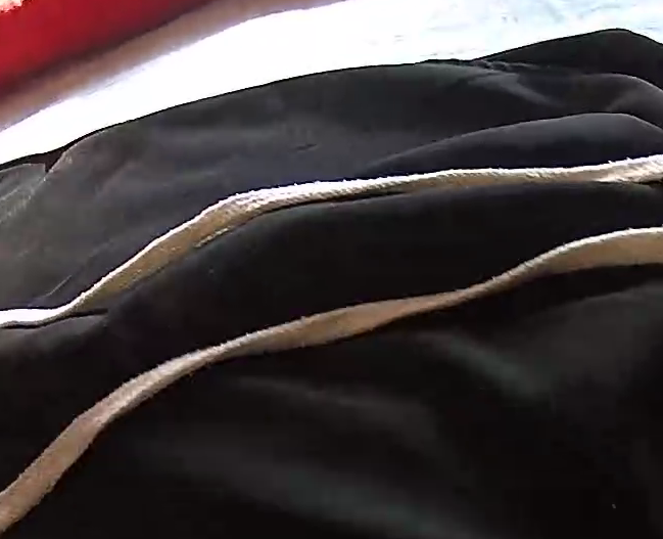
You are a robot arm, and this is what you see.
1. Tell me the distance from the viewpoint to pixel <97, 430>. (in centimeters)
about 19.2cm
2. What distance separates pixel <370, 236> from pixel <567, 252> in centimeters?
about 5.3cm
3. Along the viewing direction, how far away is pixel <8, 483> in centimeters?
about 19.9cm
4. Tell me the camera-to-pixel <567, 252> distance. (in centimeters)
about 17.8cm
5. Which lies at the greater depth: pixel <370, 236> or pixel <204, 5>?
pixel <204, 5>
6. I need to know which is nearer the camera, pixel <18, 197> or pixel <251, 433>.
pixel <251, 433>
